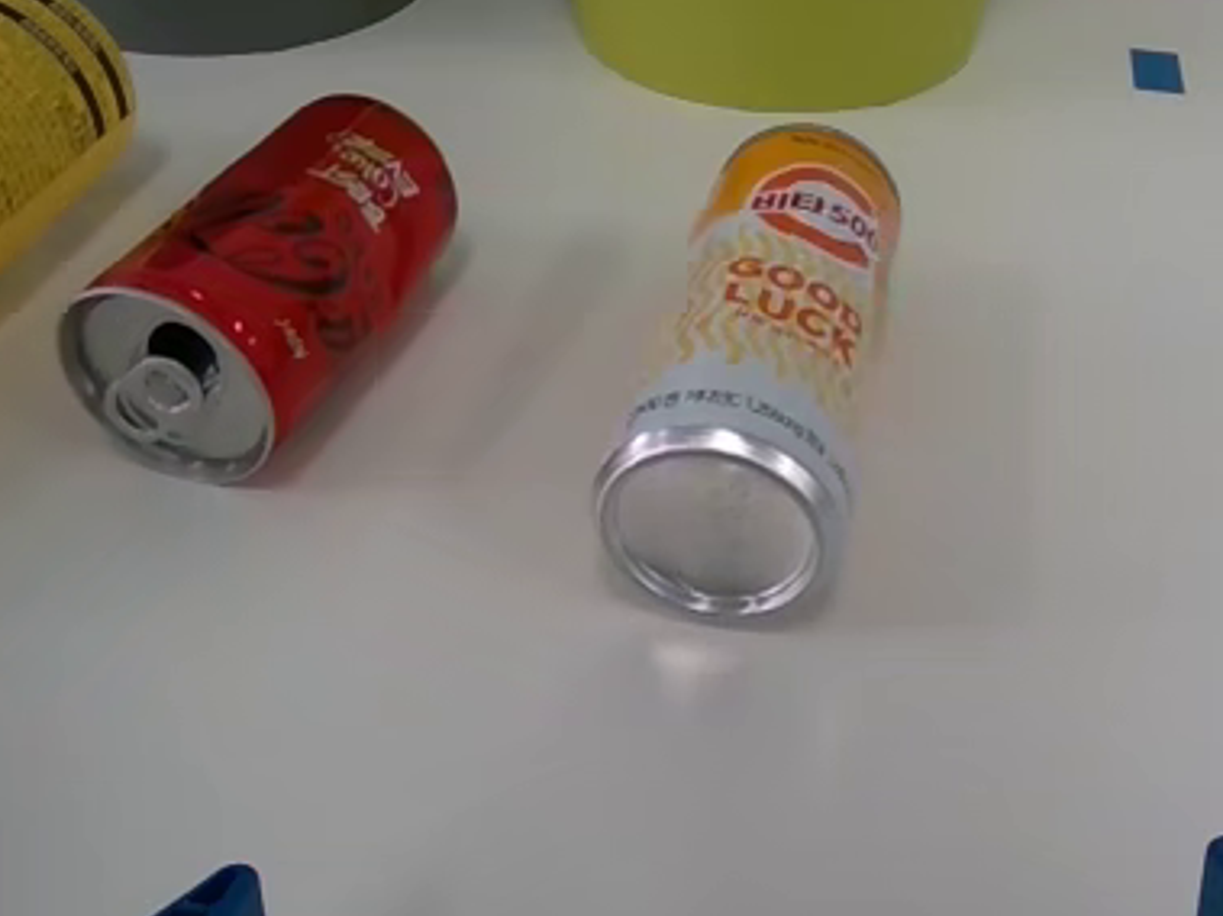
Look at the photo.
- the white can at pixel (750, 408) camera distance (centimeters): 24
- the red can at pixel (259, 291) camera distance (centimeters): 28
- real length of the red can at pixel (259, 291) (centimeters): 11
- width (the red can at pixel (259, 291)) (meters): 0.05
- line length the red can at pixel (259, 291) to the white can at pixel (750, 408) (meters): 0.12
